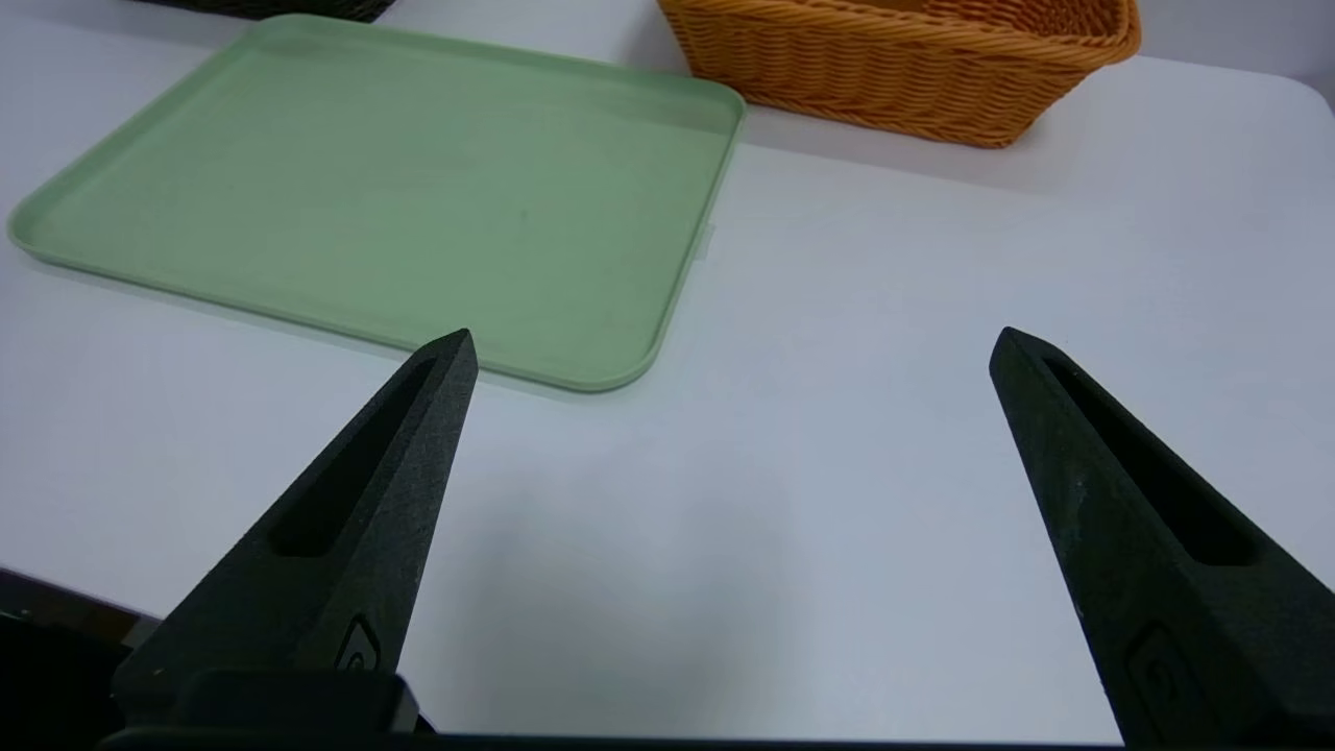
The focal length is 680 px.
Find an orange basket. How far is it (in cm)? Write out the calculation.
Pixel: (933, 69)
Edge pixels: (694, 74), (1089, 74)
Apparent size = 1089 - 694 = 395 px
Physical size ~ 24.1 cm
Depth = focal length * physical size / apparent size = 680 * 24.1 / 395 = 41.5 cm
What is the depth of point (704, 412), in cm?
32.2
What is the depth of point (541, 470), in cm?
30.1
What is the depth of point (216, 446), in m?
0.305
